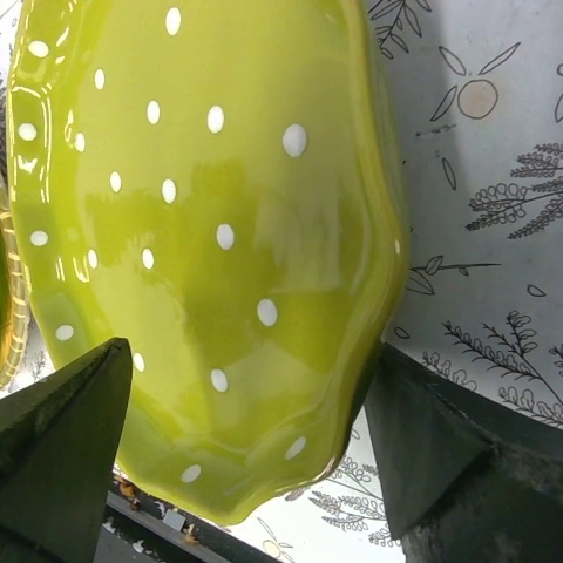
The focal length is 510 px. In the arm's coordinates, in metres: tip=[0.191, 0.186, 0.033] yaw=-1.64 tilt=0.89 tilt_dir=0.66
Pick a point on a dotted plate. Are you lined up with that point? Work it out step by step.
Dotted plate: at (202, 235)
Where the gripper would land if lowered straight down: (259, 342)
Error right in the picture ≈ -0.024 m
Error up in the picture ≈ 0.030 m
Picture right, in the arm's axes = (cos(yaw), sin(yaw)) = (cos(-1.64), sin(-1.64)) = (-0.069, -0.998)
Picture up, in the arm's axes = (-sin(yaw), cos(yaw)) = (0.998, -0.069)
Move = error right · picture right + error up · picture up = -0.024 · (-0.069, -0.998) + 0.030 · (0.998, -0.069) = (0.032, 0.022) m
New position = tip + move = (0.191, 0.186) + (0.032, 0.022) = (0.223, 0.208) m
Distance to move = √(0.032² + 0.022²) = 0.039 m
Lined up (within 0.02 m)? 0.039 ≥ 0.02, so no
